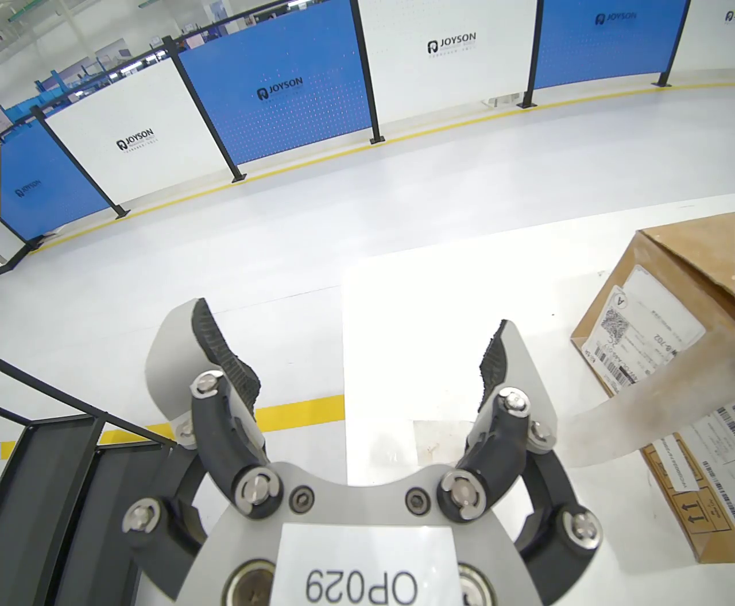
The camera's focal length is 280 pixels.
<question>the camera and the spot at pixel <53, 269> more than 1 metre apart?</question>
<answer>Yes</answer>
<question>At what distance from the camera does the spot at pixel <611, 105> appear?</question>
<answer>I'd estimate 2.22 metres.</answer>
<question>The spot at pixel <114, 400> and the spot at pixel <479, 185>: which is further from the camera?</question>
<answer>The spot at pixel <479, 185> is the farther one.</answer>
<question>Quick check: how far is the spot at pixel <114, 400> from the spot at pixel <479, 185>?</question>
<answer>About 2.43 metres.</answer>
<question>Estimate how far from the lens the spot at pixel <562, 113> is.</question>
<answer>2.27 metres.</answer>
